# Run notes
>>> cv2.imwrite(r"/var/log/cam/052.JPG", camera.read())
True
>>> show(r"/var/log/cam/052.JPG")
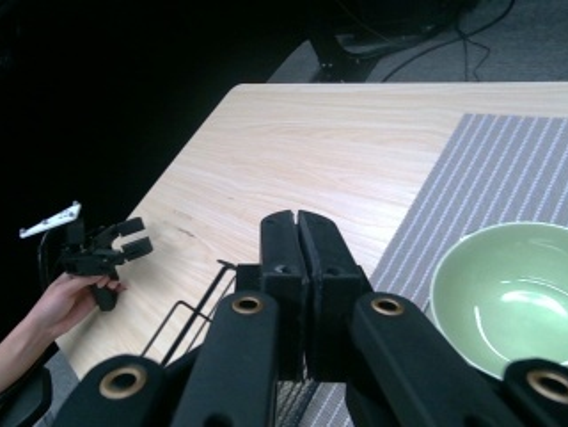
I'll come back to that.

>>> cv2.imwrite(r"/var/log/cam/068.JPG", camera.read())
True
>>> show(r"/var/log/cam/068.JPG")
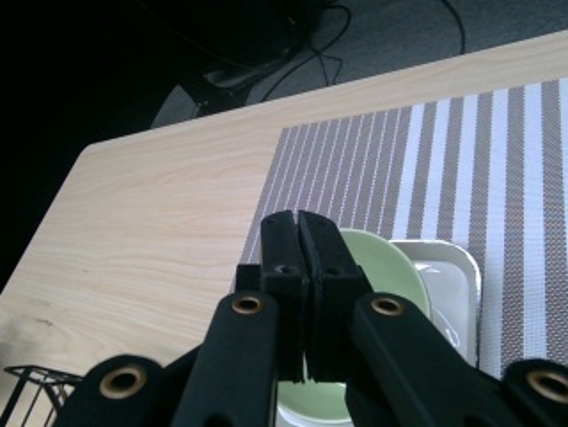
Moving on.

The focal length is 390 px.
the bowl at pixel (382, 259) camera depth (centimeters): 26
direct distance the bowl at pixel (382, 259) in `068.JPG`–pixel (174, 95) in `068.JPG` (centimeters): 176
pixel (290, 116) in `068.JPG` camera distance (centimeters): 47
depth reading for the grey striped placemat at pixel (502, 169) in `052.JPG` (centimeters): 42
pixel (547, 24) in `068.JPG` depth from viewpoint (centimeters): 126
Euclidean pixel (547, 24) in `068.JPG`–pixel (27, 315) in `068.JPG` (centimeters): 158
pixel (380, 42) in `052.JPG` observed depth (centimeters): 180
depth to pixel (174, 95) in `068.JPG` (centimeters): 181
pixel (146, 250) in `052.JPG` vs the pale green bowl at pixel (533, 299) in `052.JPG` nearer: pale green bowl at pixel (533, 299) in `052.JPG`
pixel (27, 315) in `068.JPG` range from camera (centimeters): 55
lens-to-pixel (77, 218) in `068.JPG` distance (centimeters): 62
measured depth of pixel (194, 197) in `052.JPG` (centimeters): 66
